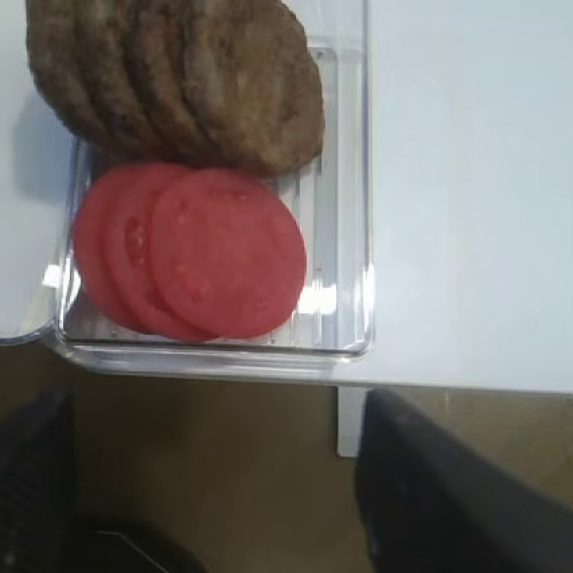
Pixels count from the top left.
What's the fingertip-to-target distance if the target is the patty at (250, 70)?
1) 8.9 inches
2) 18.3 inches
1

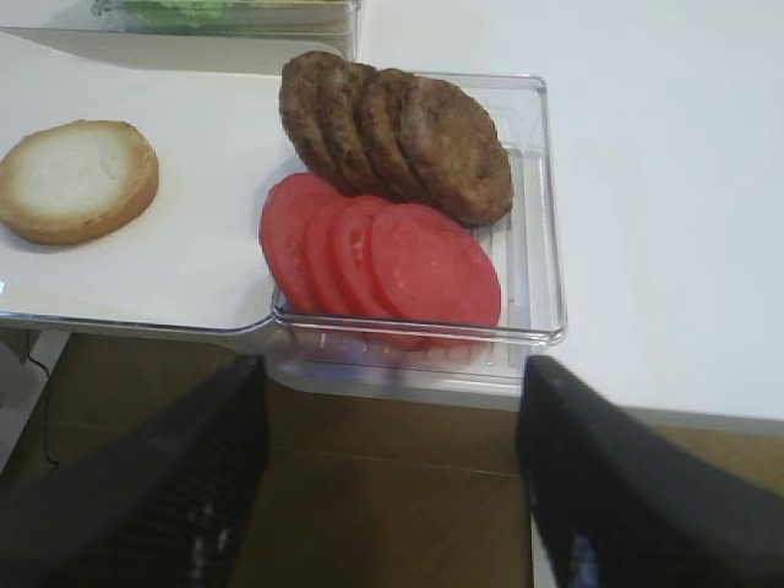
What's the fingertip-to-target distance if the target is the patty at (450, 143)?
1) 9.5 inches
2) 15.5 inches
1

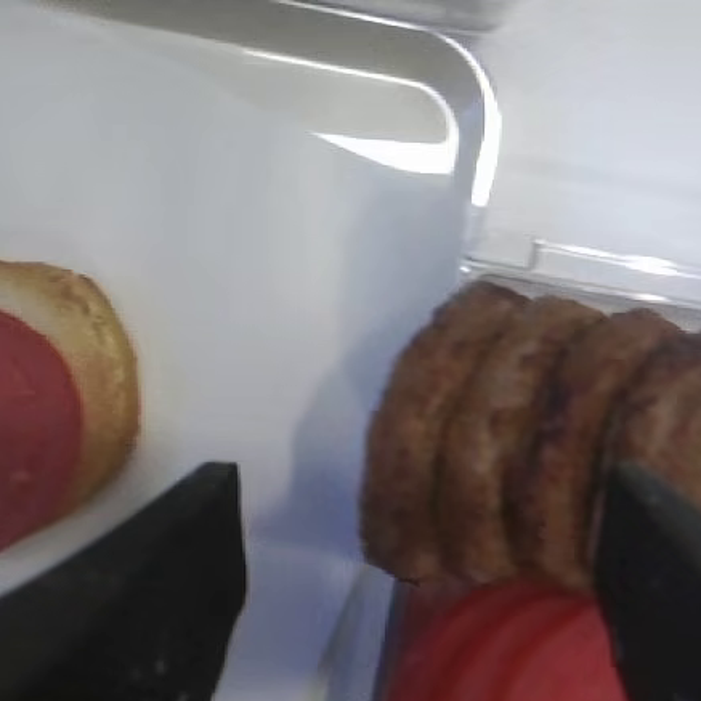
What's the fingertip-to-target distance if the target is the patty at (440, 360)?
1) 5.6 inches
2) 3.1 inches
2

